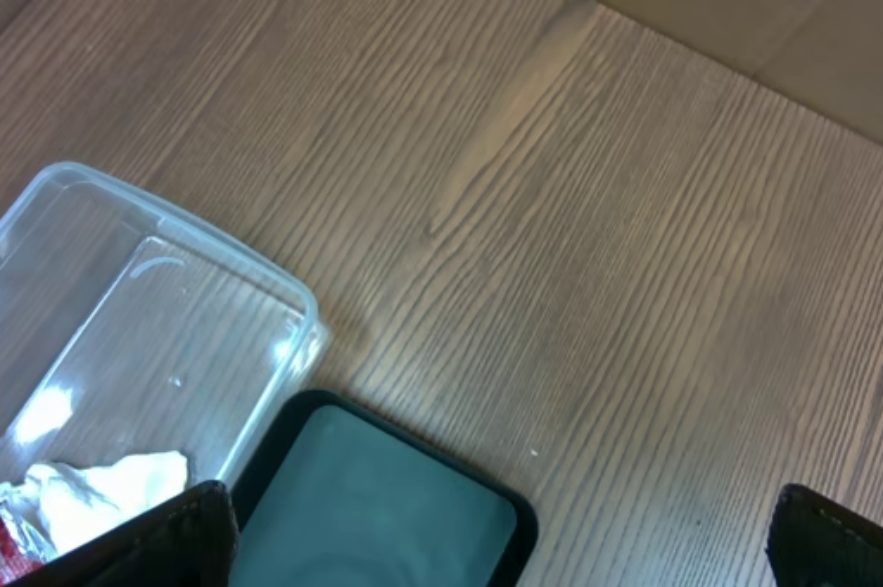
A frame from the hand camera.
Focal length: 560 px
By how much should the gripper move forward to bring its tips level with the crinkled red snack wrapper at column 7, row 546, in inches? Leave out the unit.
7.5
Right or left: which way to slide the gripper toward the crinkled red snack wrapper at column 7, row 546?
left
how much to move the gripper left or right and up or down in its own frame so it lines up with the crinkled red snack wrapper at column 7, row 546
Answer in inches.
left by 12.7 / down by 8.7
